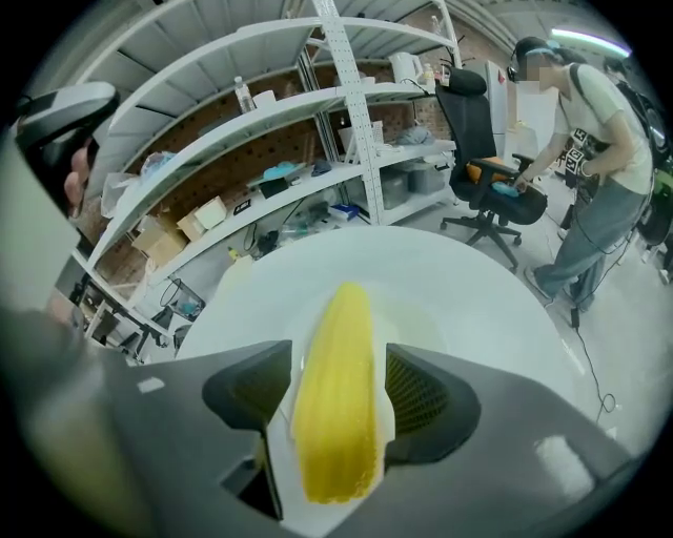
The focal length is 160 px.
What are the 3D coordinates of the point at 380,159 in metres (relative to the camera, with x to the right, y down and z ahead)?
(0.244, -0.623, 0.801)

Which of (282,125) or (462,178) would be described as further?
(282,125)

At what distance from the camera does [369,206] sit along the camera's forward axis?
96.9 centimetres

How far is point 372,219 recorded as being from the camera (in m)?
1.036

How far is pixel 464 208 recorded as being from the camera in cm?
122.9

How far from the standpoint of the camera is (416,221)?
1.253 m

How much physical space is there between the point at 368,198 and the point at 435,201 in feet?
2.271

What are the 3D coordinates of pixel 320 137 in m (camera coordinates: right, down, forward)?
(-0.144, -1.041, 1.062)

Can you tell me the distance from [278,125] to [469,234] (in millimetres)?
1669

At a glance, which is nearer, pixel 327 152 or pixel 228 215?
pixel 228 215

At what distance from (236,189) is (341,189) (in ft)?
2.978

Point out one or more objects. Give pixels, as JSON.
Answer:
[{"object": "smooth yellow corn cob", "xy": [337, 410]}, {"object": "white plate", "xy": [416, 314]}]

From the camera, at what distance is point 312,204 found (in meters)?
1.341

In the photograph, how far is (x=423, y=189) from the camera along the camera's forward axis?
114.3cm

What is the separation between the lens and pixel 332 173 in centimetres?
80.2

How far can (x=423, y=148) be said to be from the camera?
84.8 centimetres

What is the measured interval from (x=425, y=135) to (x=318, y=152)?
34.02 inches
